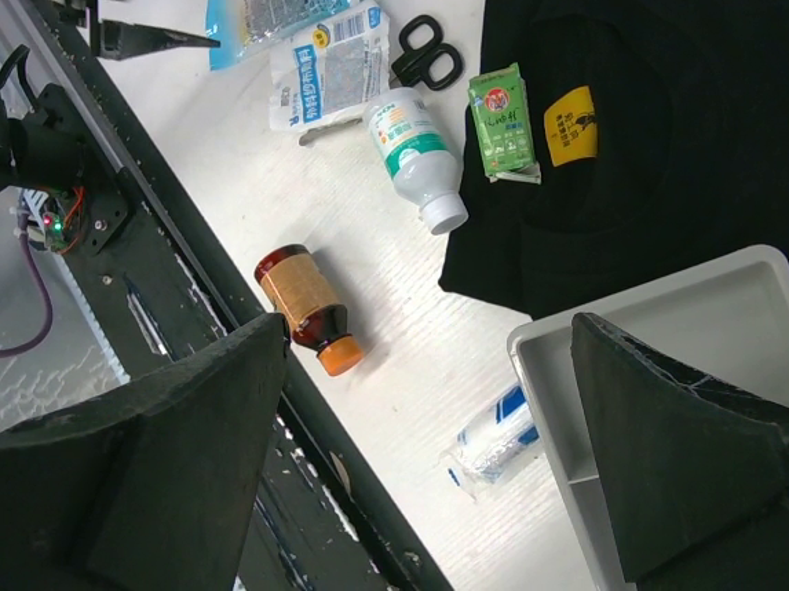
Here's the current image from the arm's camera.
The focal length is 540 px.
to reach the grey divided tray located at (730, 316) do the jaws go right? Yes
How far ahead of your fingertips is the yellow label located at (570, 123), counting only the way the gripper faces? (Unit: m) 0.183 metres
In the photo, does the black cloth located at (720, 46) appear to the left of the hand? No
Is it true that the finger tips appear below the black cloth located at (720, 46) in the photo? Yes
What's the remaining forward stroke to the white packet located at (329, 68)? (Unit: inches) 11.7 inches
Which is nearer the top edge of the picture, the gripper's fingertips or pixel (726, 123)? Pixel (726, 123)
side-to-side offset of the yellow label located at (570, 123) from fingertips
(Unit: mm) 83 millimetres right
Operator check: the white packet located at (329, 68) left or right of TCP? Left
